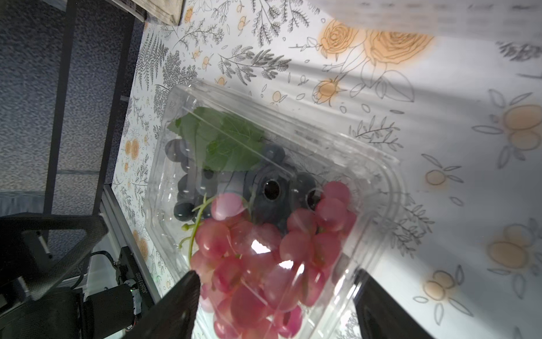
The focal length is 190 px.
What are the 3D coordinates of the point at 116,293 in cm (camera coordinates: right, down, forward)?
(-24.8, 18.5, 31.4)

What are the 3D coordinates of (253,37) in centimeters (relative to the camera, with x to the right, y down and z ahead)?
(-1.8, -12.7, 20.2)

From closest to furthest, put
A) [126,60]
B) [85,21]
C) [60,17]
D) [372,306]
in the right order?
[372,306] < [60,17] < [85,21] < [126,60]

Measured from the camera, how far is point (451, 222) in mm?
104

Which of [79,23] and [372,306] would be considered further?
[79,23]

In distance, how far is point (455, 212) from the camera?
4.07 inches

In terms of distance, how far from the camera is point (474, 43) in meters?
0.102

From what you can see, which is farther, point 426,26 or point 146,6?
point 146,6

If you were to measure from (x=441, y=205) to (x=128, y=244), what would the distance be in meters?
0.482

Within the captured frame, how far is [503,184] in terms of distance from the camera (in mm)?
94

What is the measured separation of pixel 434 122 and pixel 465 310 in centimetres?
9.4

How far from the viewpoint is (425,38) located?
0.377 feet

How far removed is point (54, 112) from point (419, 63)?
596 millimetres

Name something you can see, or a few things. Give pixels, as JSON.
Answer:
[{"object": "green leaf", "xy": [221, 138]}]

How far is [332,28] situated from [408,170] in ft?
0.371

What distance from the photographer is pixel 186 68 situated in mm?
282

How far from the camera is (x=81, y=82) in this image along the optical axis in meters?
0.403

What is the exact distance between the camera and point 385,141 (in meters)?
0.125
